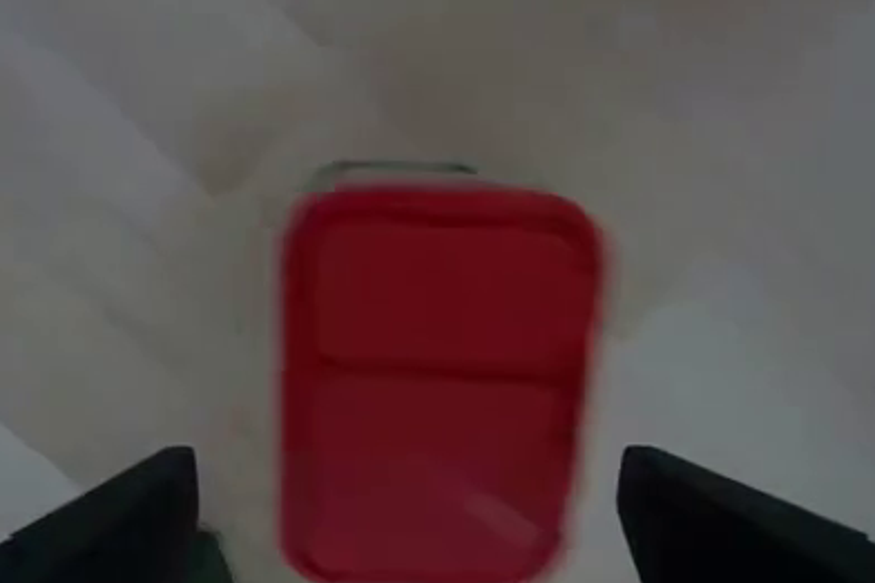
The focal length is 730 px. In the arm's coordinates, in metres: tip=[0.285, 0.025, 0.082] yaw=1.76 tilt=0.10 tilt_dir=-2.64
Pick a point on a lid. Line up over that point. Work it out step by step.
Lid: pixel (440, 275)
Spot straight below the gripper: (408, 465)
Error right in the image ≈ 0.003 m
Error up in the image ≈ 0.029 m
Image right, in the arm's axes = (cos(yaw), sin(yaw)) = (cos(1.76), sin(1.76)) = (-0.188, 0.982)
Image up, in the arm's axes = (-sin(yaw), cos(yaw)) = (-0.982, -0.188)
Move = error right * image right + error up * image up = 0.003 * (-0.188, 0.982) + 0.029 * (-0.982, -0.188) = (-0.029, -0.003) m
New position = tip + move = (0.285, 0.025) + (-0.029, -0.003) = (0.256, 0.022) m
Distance to move = sqrt((-0.029)^2 + (-0.003)^2) = 0.029 m
Already lined up (within 0.02 m)? 0.029 >= 0.02, so no
